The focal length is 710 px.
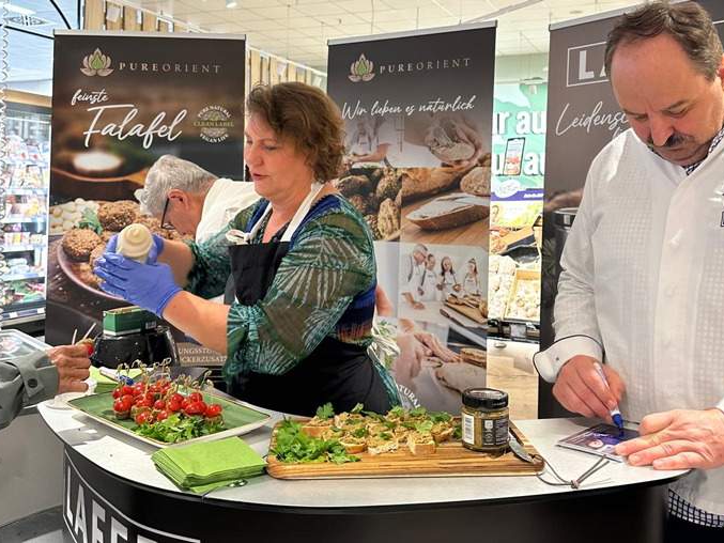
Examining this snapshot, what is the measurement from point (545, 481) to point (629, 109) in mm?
943

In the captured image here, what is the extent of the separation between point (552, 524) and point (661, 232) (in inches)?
32.2

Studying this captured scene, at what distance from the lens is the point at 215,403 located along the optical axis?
221 centimetres

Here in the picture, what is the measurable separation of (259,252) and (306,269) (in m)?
0.35

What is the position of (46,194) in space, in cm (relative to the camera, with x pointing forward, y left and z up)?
(717, 314, 77)

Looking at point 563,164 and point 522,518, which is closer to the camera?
point 522,518

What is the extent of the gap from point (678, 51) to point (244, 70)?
325 cm

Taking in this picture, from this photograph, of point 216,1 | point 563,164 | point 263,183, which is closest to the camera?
point 263,183

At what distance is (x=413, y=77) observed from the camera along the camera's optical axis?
4.37m

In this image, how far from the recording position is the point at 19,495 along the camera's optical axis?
11.0ft

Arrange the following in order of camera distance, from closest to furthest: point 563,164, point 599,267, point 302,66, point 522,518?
1. point 522,518
2. point 599,267
3. point 563,164
4. point 302,66

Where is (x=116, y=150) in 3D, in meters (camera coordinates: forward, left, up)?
(4.34, 1.49, 0.73)

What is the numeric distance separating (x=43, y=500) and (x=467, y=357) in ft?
8.00

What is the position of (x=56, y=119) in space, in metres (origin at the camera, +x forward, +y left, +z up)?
(4.26, 1.81, 0.90)

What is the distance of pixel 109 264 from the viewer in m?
2.38

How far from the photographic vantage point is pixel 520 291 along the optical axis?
7.21 metres

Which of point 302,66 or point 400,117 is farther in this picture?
point 302,66

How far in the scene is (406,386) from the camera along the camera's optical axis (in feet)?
15.0

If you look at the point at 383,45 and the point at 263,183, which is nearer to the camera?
the point at 263,183

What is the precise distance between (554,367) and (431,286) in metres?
2.37

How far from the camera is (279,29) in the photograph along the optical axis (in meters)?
10.1

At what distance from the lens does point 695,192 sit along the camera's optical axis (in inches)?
71.3

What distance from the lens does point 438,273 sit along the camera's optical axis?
438cm
